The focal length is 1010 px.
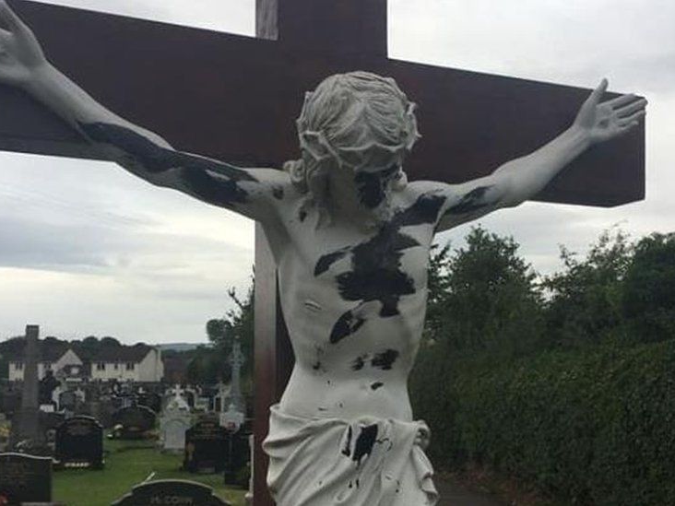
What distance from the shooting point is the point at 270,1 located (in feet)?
11.2

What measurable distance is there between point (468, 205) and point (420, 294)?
0.40m

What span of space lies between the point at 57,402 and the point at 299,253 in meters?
30.2

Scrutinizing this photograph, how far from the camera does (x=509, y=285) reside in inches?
897

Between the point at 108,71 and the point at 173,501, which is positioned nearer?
the point at 108,71

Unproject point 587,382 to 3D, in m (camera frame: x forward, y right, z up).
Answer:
(13.18, 3.30, -1.70)

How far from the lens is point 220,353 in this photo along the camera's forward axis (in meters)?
50.6

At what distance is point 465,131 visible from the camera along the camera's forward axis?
11.5 ft

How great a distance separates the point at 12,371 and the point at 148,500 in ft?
190

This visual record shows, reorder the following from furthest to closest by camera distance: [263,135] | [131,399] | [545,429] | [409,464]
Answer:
[131,399]
[545,429]
[263,135]
[409,464]

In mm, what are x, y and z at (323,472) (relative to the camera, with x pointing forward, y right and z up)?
(2611, -37, -569)

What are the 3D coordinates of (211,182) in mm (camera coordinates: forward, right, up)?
(2808, -350, 197)

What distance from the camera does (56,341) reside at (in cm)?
7235

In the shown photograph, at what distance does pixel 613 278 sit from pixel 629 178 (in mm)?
18506

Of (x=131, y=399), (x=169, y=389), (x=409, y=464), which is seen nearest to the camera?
(x=409, y=464)

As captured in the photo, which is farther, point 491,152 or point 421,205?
point 491,152

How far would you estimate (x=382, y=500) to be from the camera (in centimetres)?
260

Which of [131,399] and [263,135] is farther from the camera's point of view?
[131,399]

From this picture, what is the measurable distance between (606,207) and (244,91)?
1533 millimetres

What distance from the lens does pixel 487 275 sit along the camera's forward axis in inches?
945

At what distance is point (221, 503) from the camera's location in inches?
447

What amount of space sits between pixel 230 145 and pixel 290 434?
0.98 metres

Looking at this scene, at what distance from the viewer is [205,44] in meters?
3.15
